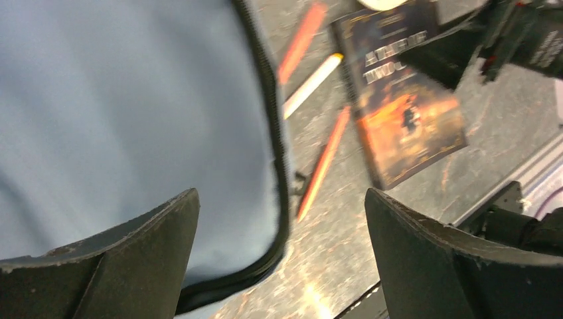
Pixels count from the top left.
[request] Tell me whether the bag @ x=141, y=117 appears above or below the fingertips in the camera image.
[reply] Above
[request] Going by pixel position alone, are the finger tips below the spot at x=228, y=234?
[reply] No
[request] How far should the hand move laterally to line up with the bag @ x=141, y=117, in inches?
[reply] 4.8 inches to the left
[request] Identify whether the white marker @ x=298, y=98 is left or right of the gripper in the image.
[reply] Right
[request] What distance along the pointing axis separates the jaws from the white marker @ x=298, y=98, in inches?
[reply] Around 6.6 inches
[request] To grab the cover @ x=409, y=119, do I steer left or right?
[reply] Right
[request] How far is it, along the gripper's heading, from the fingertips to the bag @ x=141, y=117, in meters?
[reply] Around 0.106 meters
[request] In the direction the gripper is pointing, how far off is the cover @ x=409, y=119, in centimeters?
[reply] Around 18.6 centimeters
